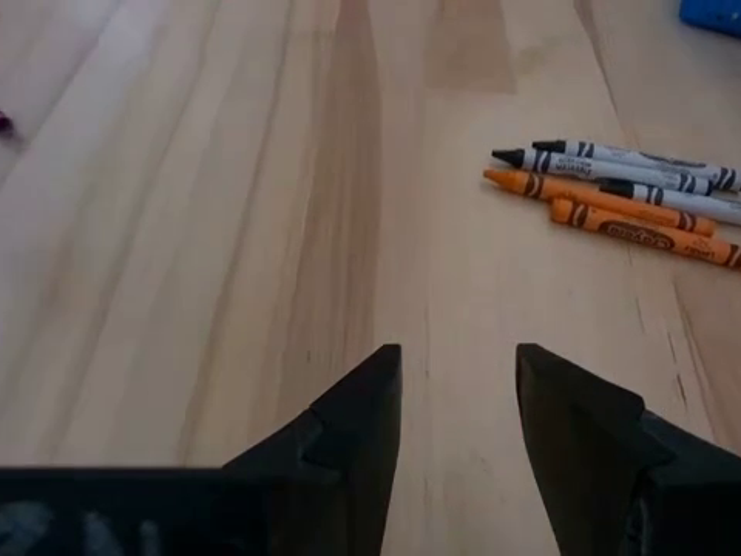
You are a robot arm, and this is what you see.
If the robot's leftward approach in the camera view was meant to end in line with the orange crayon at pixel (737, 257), which error did it make, overshot or stopped short?
Overshot.

Pushing it away from the image centre, which direction does the orange crayon go: left or right?
Right.

